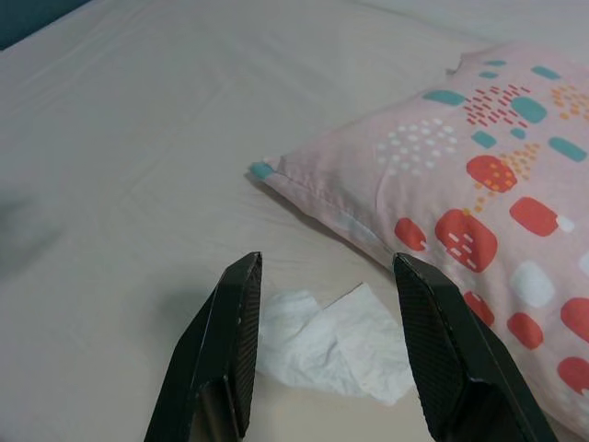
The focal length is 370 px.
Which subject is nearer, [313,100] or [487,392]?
[487,392]

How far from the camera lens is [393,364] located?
0.312 metres

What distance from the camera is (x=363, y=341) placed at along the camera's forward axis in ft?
1.050

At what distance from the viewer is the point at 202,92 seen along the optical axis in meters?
0.546

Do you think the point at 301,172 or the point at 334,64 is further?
the point at 334,64

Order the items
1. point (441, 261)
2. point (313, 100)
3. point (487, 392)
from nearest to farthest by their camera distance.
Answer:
point (487, 392) → point (441, 261) → point (313, 100)

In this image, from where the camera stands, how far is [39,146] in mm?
468

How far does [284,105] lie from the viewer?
534 mm

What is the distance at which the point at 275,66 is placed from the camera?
0.595m

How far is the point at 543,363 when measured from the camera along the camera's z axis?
0.251 meters

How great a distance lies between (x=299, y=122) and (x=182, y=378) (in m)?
0.472

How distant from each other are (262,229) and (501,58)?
0.306m

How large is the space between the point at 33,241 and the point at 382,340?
36.0 centimetres

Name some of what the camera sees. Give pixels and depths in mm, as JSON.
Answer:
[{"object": "tissue", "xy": [322, 345], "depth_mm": 305}]

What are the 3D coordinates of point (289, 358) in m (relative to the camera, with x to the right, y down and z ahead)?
(-0.004, 0.111, 0.299)

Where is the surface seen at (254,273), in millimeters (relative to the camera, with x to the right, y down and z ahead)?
(-11, 15, 102)

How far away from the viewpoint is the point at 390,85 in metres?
0.583

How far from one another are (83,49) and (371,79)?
47.0cm
